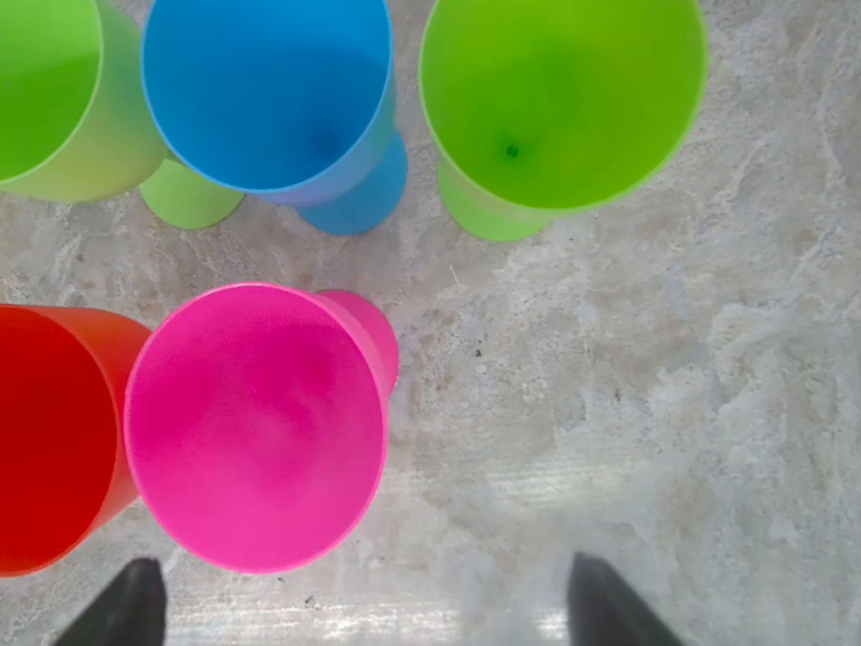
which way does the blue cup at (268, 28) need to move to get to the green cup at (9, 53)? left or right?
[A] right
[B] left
B
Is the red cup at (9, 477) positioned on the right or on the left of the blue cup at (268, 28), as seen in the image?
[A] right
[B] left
B
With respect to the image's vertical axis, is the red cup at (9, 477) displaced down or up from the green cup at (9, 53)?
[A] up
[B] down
B
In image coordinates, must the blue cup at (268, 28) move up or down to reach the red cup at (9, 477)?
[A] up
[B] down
B
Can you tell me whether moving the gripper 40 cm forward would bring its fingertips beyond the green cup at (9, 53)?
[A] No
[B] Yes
B
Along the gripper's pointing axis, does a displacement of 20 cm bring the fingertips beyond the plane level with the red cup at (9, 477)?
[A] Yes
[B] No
A
